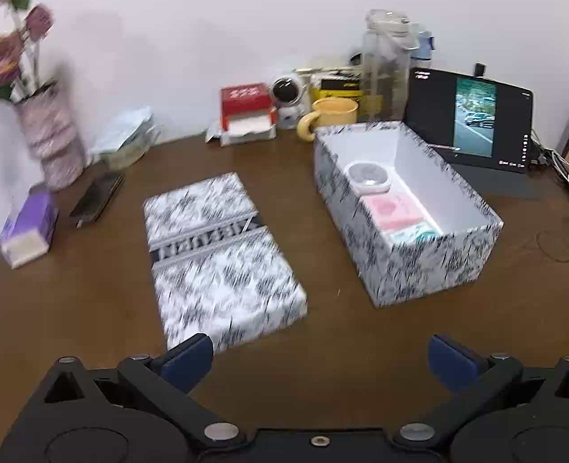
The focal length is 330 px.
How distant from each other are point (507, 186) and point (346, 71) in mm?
455

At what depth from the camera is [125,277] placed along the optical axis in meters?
0.439

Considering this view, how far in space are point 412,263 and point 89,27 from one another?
0.781 metres

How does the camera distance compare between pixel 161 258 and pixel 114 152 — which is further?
pixel 114 152

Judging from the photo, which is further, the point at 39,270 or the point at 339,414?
the point at 39,270

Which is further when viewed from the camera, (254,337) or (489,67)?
(489,67)

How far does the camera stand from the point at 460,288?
383mm

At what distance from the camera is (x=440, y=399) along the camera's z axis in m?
0.281

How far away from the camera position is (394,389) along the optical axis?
298 mm

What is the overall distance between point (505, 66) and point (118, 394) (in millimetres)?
1178

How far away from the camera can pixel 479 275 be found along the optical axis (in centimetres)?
39.5

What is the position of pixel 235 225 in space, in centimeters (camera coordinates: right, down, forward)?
(-6.6, -0.9, 44.6)

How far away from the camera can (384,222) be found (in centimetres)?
45.6

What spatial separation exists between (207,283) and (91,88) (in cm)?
60.0

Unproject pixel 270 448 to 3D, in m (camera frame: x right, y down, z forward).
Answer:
(-0.004, 0.039, 0.052)

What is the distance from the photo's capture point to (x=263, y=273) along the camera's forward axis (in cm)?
37.9

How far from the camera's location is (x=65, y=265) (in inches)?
18.43

